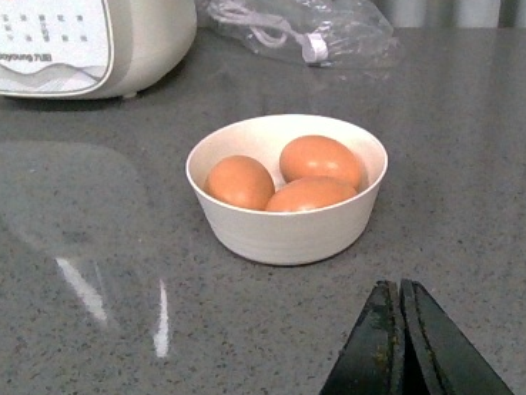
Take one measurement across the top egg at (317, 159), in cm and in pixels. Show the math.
Actual size ~ 5.3 cm
Endpoints: (280, 155), (360, 165)
Size in pixels = sqrt((360 - 280)**2 + (165 - 155)**2) = 81 px
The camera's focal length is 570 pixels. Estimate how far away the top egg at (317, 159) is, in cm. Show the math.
Depth = focal length * actual size / size in pixels = 570 * 5.3 / 81 = 37.3 cm
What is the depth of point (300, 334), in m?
0.280
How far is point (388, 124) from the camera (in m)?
0.488
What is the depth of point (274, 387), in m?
0.253
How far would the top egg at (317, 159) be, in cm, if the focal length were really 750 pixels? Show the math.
Depth = focal length * actual size / size in pixels = 750 * 5.3 / 81 = 49.1 cm
